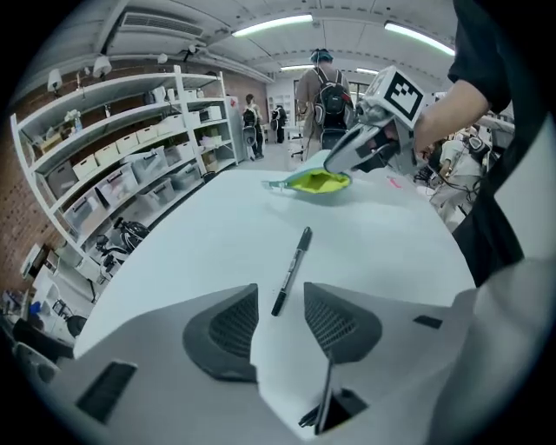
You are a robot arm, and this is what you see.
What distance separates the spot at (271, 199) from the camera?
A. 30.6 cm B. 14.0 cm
A
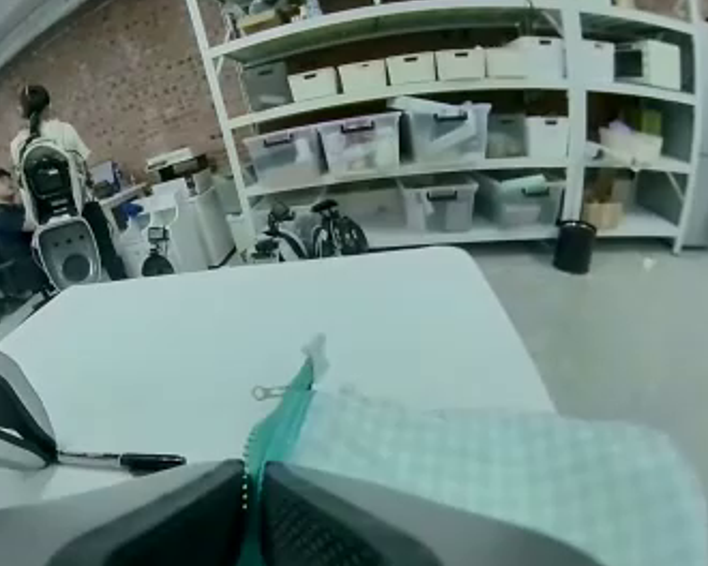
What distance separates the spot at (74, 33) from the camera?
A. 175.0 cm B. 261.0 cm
A
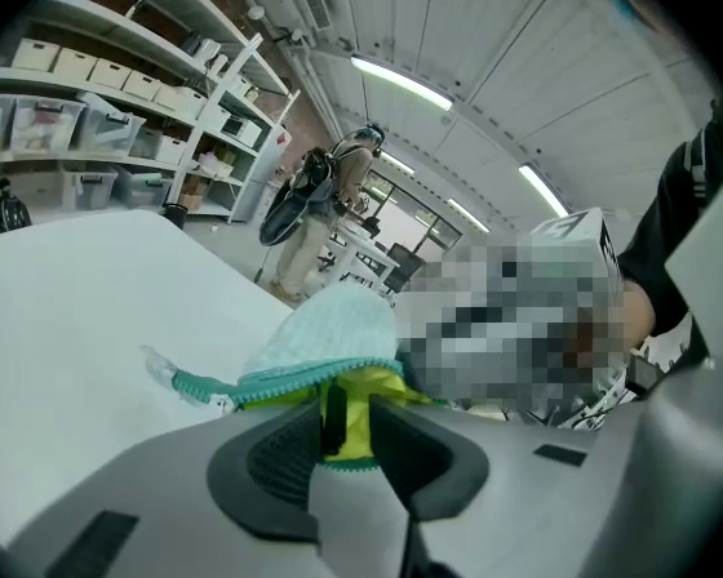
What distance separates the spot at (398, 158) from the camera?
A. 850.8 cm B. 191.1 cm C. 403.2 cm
C
